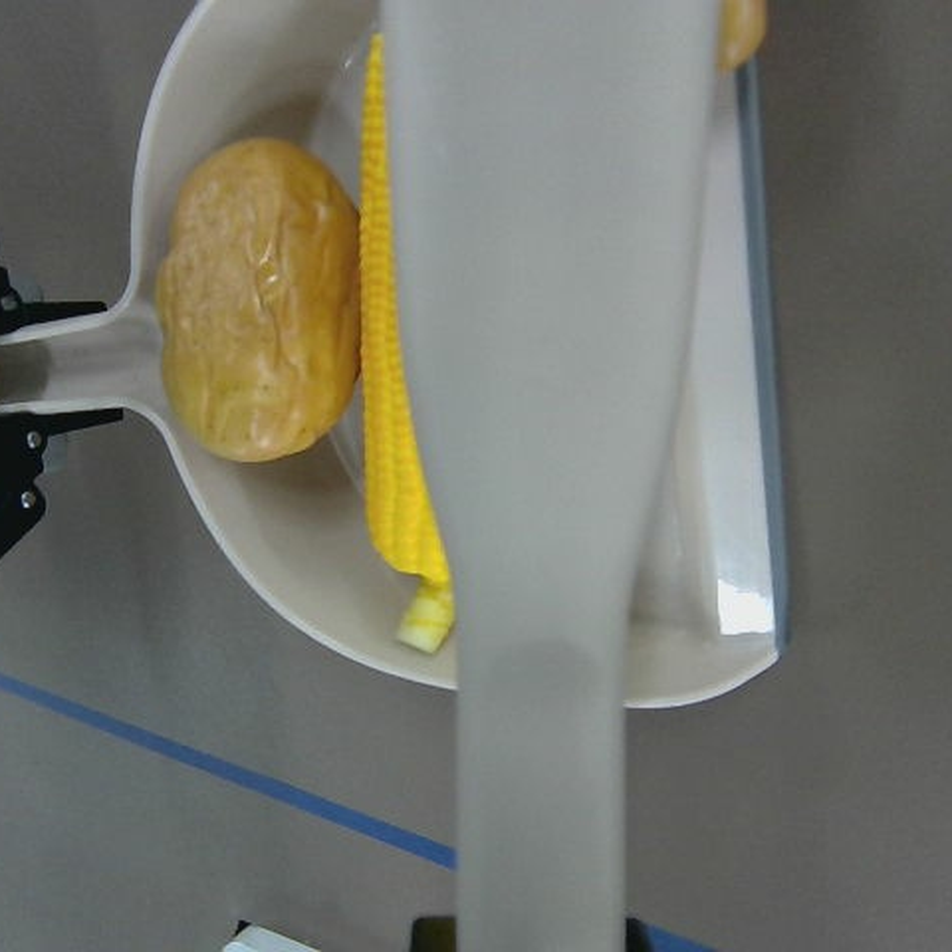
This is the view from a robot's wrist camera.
<question>Do you know how wide the shiny wrinkled potato at 256,276 is, in inches?</question>
<answer>The shiny wrinkled potato at 256,276 is approximately 2.4 in in width.</answer>
<question>What is the direct line distance between the smooth beige plastic dustpan at 256,68 and the shiny wrinkled potato at 256,276, in inches?</question>
<answer>The estimated distance from the shiny wrinkled potato at 256,276 to the smooth beige plastic dustpan at 256,68 is 2.8 in.</answer>
<question>Tell me how far into the scene the smooth beige plastic dustpan at 256,68 sits, measured from the camera. In inches, please.</question>
<answer>From the viewpoint of this photo, the smooth beige plastic dustpan at 256,68 is 10.8 in away.</answer>
<question>Let me know the length of the shiny wrinkled potato at 256,276. In inches, please.</question>
<answer>The estimate for the length of the shiny wrinkled potato at 256,276 is 3.6 in.</answer>
